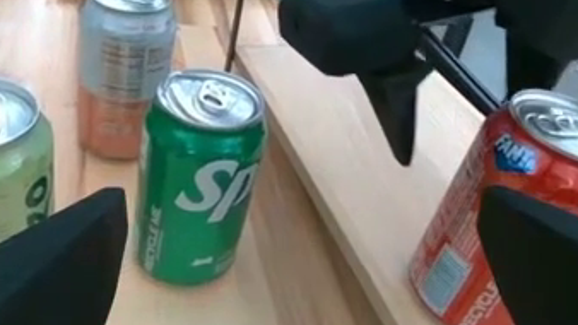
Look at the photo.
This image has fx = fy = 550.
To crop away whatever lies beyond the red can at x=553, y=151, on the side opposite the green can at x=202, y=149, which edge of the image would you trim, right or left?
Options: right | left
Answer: right
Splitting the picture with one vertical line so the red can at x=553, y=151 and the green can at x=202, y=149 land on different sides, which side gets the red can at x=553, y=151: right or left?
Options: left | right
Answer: right
